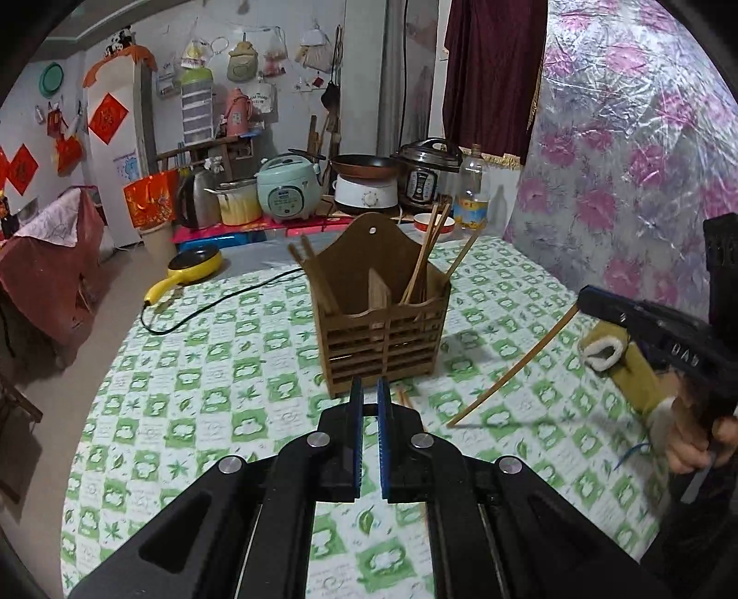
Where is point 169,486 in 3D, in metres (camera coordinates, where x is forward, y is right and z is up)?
(0.203, -0.214, -0.183)

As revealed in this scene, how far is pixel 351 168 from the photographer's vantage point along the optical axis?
80.8cm

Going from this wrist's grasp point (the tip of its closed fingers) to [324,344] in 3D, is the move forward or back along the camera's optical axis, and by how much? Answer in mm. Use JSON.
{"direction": "forward", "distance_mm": 156}

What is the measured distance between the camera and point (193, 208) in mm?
829

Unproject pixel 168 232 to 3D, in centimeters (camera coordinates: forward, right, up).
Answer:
(150.2, -136.1, 55.1)

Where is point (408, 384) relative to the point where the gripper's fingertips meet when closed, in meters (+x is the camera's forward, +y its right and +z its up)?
(0.222, 0.049, -0.054)

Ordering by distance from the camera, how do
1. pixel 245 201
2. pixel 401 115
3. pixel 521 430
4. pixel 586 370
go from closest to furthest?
pixel 521 430, pixel 586 370, pixel 245 201, pixel 401 115

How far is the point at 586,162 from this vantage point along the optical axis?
1.528 ft

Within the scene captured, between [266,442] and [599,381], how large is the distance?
0.480 m

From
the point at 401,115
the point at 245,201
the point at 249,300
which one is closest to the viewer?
the point at 249,300

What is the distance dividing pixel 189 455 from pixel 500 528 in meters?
0.320

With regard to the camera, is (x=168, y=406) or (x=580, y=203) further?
(x=580, y=203)

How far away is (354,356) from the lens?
1.015 feet

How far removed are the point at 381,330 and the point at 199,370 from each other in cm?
27.2

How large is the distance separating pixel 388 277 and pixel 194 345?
0.324 m

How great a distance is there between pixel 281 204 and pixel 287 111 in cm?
167.4

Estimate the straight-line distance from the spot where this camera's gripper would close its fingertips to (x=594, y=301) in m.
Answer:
0.163

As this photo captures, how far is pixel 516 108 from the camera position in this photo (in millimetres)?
555

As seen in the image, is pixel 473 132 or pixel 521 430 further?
pixel 473 132

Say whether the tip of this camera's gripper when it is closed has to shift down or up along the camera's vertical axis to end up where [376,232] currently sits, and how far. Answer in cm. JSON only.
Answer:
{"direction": "up", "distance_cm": 12.4}

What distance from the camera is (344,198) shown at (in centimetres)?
90.3

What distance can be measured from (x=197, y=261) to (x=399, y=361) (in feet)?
1.827

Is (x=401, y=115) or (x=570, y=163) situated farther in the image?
(x=401, y=115)

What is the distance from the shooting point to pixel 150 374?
330 millimetres

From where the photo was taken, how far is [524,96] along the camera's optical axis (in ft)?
1.718

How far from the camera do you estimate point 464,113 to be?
2.861 feet

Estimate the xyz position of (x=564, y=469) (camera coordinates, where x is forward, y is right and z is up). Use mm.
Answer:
(232, 221, -177)
